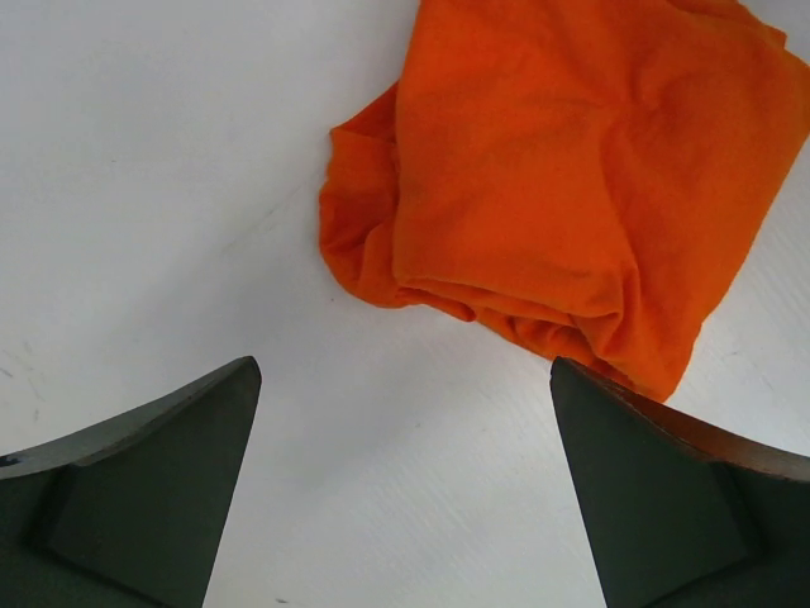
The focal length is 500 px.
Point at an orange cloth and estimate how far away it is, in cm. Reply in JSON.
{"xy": [563, 177], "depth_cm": 19.7}
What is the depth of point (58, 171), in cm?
26.2
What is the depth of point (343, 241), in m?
0.251
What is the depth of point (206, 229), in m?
0.264
